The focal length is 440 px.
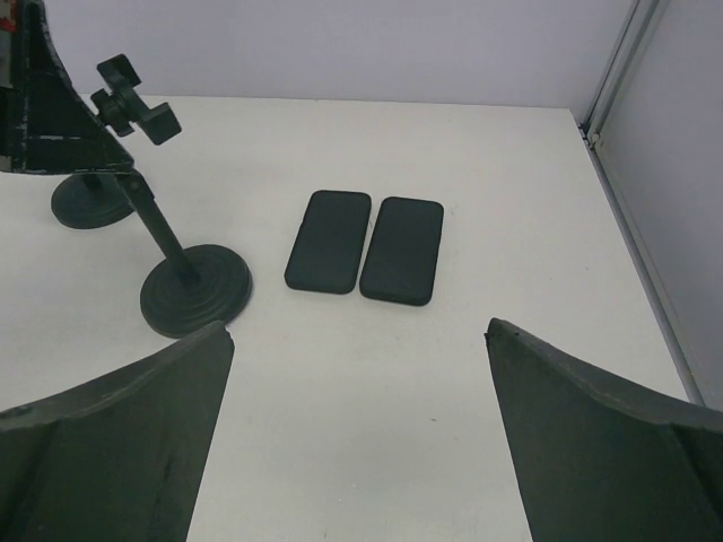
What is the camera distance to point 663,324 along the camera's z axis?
0.444m

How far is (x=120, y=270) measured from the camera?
482 millimetres

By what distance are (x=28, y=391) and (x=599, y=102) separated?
79.8cm

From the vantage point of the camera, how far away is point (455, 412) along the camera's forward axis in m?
0.372

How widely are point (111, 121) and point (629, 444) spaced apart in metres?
0.340

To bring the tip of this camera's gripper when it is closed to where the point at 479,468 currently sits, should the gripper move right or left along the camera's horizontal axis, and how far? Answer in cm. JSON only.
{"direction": "right", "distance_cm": 9.3}

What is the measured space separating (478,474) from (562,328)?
0.554ft

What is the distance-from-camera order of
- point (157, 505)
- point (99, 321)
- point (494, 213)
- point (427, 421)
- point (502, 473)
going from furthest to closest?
1. point (494, 213)
2. point (99, 321)
3. point (427, 421)
4. point (502, 473)
5. point (157, 505)

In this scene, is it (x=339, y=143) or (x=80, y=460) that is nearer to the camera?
(x=80, y=460)

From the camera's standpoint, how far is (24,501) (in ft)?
0.200

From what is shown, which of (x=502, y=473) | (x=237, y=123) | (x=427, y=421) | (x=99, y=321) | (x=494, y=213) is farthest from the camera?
(x=237, y=123)

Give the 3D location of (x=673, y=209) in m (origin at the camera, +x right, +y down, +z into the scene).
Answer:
(0.354, -0.077, 0.496)

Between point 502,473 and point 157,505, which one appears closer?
point 157,505

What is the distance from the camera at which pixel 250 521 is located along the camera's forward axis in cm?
32.2

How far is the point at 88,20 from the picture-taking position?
64.7 cm

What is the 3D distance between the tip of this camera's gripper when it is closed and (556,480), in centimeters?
7.4

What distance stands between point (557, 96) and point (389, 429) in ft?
1.905

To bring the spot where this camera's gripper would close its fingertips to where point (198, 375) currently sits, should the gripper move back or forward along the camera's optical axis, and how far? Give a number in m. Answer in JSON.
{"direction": "back", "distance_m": 0.030}

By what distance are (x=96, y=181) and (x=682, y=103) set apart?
69.5 centimetres

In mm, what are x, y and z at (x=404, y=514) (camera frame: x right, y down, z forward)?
(31, 176, 324)

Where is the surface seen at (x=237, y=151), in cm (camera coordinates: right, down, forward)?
(-17.6, -17.7, 62.0)

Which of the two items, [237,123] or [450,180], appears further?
[237,123]

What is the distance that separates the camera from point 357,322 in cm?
43.3

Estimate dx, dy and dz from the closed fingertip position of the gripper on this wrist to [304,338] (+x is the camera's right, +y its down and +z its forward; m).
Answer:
(-0.054, 0.041, 0.273)

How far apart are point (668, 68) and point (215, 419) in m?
0.635

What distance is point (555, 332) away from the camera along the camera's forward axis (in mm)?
422

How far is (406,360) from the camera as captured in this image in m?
0.405
